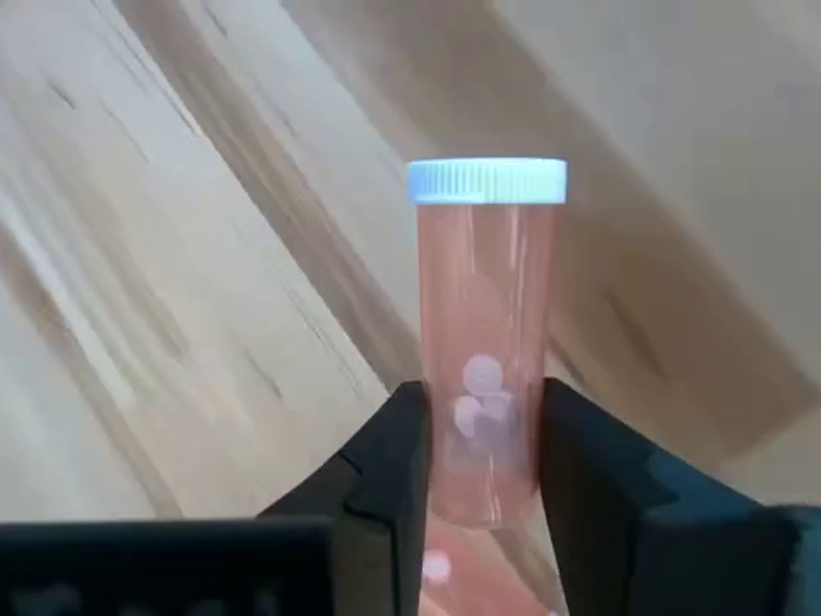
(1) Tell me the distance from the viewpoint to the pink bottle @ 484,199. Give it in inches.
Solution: Its depth is about 3 inches.
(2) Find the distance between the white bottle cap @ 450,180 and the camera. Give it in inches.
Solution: 3 inches or so.
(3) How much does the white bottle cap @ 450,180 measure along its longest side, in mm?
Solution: around 25 millimetres
